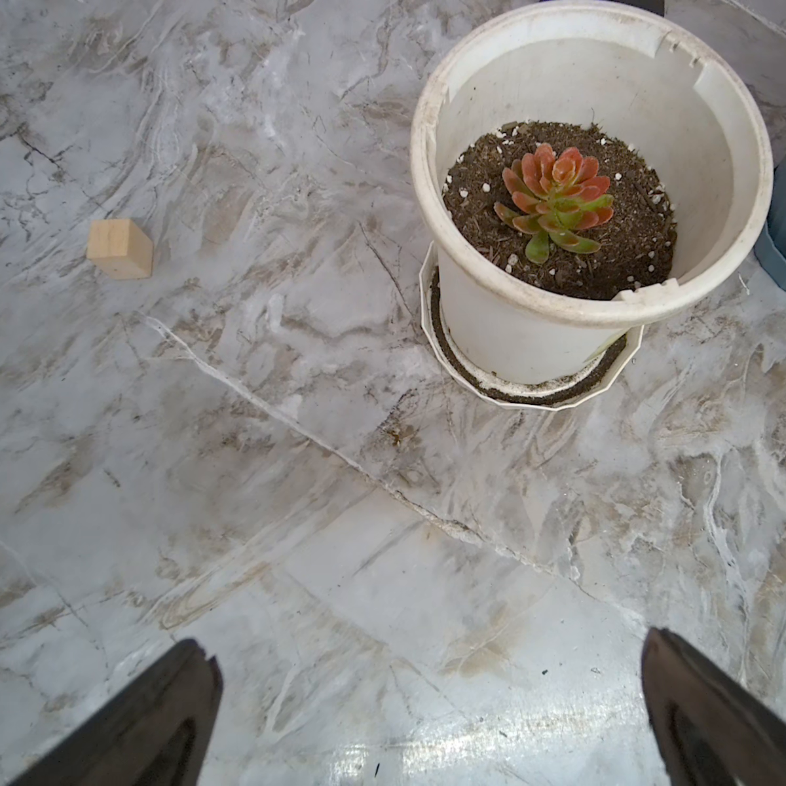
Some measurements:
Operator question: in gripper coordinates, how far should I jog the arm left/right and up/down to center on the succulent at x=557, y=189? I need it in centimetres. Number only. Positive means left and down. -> (-6.9, -8.0)
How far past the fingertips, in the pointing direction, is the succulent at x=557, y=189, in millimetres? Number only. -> 197
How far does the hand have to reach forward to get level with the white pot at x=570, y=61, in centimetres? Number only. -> 22.3
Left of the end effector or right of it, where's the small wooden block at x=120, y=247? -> left
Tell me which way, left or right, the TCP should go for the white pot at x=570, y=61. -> right
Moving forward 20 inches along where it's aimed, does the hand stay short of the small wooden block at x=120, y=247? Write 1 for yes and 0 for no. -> 0
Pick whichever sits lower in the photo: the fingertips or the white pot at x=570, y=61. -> the fingertips
